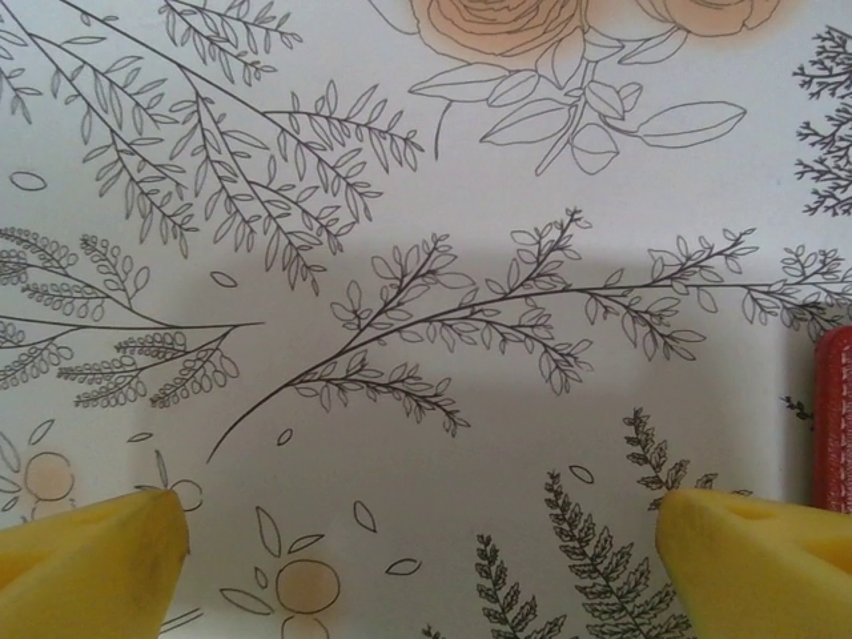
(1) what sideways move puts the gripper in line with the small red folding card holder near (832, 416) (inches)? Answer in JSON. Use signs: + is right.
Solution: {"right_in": 2.7}
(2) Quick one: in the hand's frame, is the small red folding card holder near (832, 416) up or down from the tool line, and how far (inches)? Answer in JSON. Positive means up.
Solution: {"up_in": 0.7}
